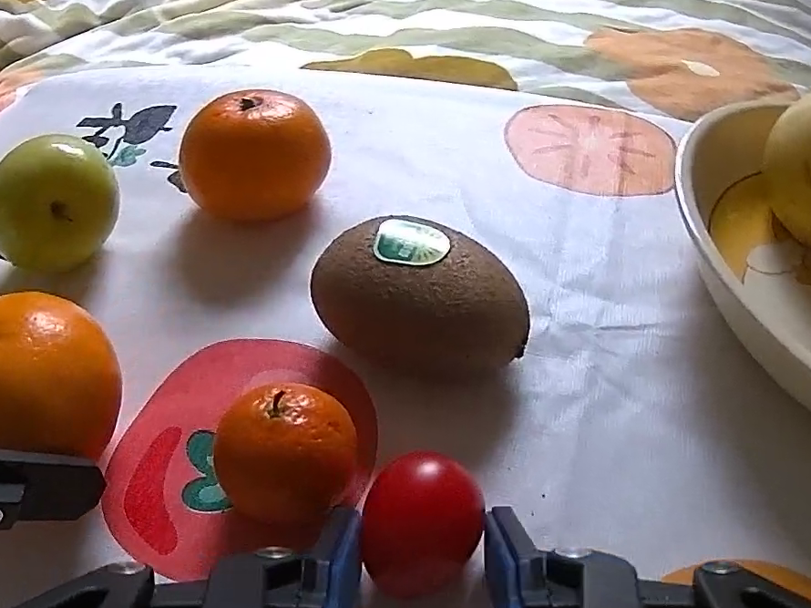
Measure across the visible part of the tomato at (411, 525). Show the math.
Real span ≈ 2.5 cm
Edges: (361, 525), (484, 525)
Apparent span = 484 − 361 = 123 px
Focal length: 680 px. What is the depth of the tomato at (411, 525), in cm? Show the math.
Distance from the camera = focal length × real span / apparent span = 680 × 2.5 / 123 = 13.8 cm
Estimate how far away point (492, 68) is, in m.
0.703
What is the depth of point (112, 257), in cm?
24.3
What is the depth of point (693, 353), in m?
0.208
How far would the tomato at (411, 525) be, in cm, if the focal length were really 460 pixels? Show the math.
Distance from the camera = focal length × real span / apparent span = 460 × 2.5 / 123 = 9.3 cm
